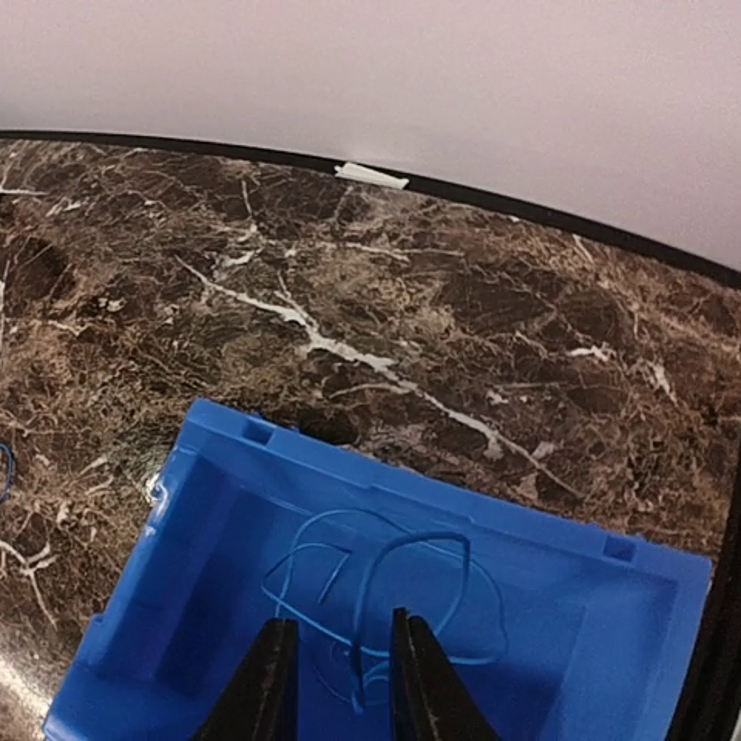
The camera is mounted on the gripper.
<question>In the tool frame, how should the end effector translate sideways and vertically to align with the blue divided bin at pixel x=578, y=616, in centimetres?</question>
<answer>Right 11.9cm, down 12.5cm</answer>
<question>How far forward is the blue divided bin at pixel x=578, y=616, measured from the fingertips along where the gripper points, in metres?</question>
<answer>0.094m</answer>
